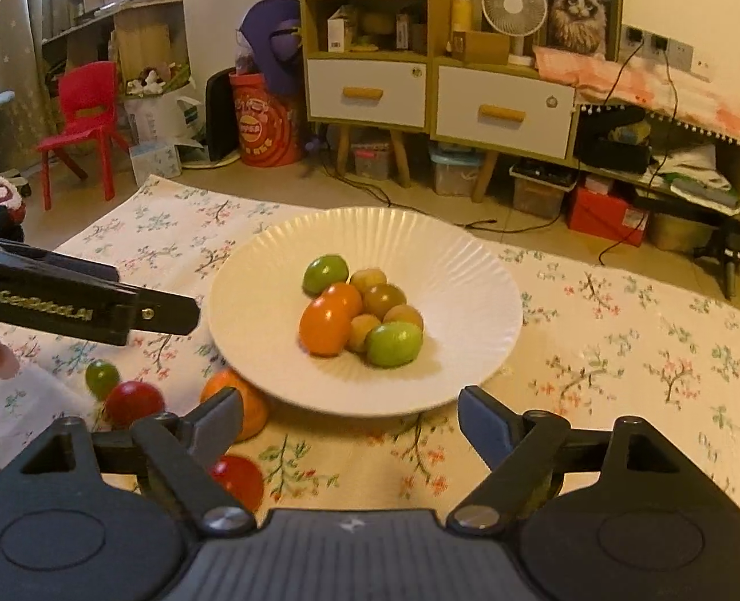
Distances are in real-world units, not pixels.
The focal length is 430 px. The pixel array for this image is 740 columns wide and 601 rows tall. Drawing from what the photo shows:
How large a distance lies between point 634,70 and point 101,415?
128.9 centimetres

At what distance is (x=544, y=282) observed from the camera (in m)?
0.351

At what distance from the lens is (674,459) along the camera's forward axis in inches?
2.61

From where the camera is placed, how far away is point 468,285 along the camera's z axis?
1.013 feet

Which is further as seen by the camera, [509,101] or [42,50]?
[42,50]

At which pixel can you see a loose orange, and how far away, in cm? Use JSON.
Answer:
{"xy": [256, 408], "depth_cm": 22.8}

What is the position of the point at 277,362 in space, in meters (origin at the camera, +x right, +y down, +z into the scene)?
(-0.055, 0.037, 0.249)

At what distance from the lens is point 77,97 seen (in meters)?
1.270

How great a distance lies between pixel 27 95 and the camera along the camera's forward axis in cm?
145.5

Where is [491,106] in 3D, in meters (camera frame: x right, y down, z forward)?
(0.318, -0.500, 0.993)

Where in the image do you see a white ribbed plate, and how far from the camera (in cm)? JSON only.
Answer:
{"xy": [468, 276], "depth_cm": 31.3}

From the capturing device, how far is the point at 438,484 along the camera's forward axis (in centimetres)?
21.4

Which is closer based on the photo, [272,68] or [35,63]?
[272,68]

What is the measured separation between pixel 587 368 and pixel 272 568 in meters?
0.283

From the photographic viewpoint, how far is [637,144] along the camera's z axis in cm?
86.5

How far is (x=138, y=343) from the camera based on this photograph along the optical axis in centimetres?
29.9

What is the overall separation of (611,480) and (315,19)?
1.328 m

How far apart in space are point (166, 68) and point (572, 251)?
1.590 m

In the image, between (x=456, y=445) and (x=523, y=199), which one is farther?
(x=523, y=199)
